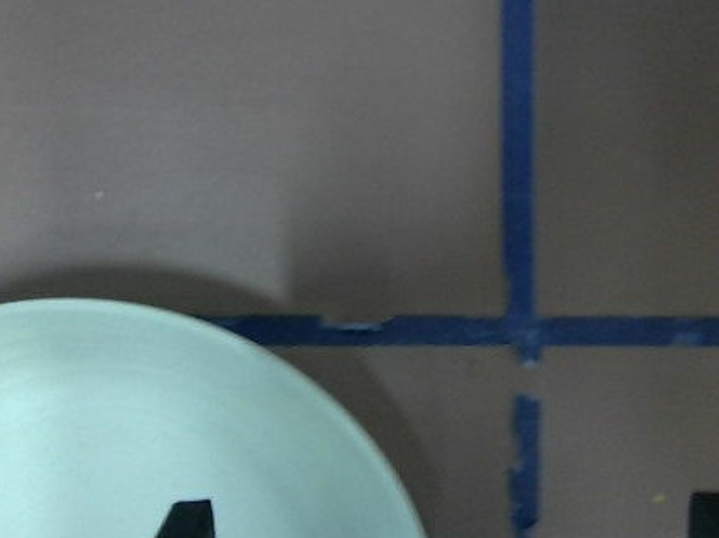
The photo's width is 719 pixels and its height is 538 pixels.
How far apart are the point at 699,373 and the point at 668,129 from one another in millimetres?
79

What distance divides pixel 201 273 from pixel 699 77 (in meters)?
0.16

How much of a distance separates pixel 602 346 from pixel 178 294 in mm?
135

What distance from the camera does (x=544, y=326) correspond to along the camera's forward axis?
0.24 meters

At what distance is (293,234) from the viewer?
240 mm

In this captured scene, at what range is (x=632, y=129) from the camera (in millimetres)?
234

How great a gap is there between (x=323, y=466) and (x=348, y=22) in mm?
134

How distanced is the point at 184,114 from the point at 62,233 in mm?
52

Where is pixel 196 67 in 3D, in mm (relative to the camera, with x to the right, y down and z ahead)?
(-49, -60, 231)

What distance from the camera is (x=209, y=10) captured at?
0.23 m

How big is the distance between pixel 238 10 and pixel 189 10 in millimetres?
14

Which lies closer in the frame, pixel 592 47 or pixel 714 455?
pixel 592 47

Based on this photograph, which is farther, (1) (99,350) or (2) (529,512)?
(2) (529,512)

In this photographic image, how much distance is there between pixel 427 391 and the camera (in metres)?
0.25

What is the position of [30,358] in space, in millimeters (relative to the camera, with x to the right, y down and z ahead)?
(-98, 27, 237)

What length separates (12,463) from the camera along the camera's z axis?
0.25 m

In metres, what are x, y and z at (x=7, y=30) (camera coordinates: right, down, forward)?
(-0.104, -0.070, 0.230)

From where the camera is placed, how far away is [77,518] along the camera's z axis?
25.0 centimetres

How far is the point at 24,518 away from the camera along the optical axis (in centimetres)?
25.0

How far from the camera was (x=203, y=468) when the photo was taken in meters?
0.25
